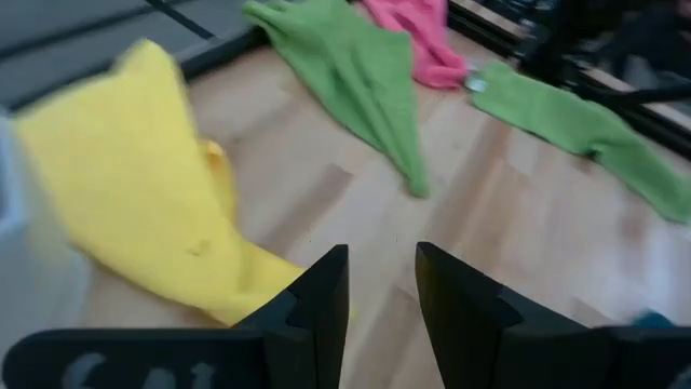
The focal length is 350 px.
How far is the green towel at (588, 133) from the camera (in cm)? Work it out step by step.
True size ≈ 8.5 cm
Endpoints: (577, 153), (604, 107)
Size in the image = √((604 − 577)² + (153 − 107)²) = 53 px
Distance = focal length × true size ÷ size in the image = 350 × 8.5 ÷ 53 = 56.1 cm
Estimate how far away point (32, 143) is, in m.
0.280
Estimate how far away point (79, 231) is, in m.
0.263
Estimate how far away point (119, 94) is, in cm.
32.8
